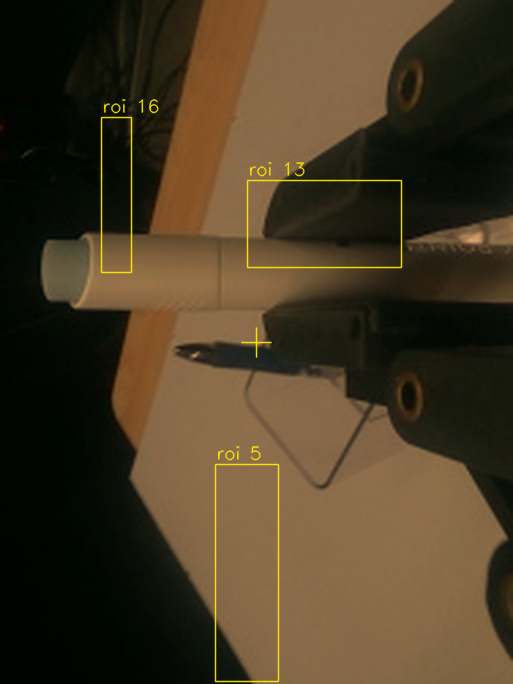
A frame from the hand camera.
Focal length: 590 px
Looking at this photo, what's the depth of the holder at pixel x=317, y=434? around 26.7 centimeters
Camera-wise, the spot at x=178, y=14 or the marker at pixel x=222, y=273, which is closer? the marker at pixel x=222, y=273
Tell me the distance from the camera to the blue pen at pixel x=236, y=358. around 25.3 centimeters
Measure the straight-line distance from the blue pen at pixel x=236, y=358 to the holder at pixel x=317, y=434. around 5.2 centimeters
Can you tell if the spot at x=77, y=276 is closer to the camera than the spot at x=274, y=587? yes
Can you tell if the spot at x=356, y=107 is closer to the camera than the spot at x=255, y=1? yes
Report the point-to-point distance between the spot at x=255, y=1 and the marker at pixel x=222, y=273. around 39.3 centimeters
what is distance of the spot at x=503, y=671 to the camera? around 31.3 centimeters
